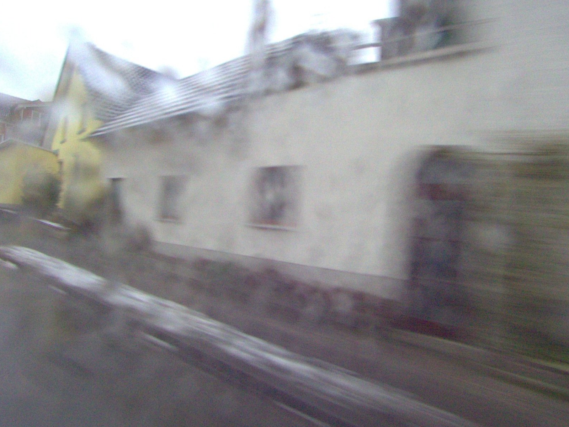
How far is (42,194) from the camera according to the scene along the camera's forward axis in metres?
15.9

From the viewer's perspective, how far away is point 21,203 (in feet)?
60.4

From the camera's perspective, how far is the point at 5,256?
760 cm

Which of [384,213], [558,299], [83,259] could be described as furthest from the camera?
[83,259]

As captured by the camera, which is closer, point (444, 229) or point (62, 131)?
point (444, 229)

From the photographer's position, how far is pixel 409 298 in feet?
16.7

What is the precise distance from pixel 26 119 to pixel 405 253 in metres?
39.7

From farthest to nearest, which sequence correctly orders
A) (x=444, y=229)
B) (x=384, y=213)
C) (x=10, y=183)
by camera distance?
(x=10, y=183) → (x=384, y=213) → (x=444, y=229)

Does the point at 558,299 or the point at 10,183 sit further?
the point at 10,183

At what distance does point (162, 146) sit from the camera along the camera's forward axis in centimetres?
916

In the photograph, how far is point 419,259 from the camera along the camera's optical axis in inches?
199

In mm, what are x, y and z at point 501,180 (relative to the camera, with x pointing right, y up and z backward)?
(2582, 369, -4251)

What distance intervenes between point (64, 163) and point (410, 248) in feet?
63.3

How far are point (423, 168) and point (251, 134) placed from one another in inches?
134

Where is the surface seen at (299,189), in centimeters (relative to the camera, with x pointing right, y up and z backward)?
(26, 39, -618)

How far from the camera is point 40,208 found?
52.4ft

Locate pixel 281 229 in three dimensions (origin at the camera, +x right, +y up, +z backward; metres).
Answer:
(-0.06, -0.28, -6.36)

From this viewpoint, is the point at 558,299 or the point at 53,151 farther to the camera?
the point at 53,151

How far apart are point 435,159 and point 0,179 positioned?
24.8m

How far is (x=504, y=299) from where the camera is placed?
422 cm

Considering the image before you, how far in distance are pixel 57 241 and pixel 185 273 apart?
233 inches

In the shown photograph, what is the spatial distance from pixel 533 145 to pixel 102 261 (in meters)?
8.32

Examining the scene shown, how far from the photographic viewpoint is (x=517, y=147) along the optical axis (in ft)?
14.1
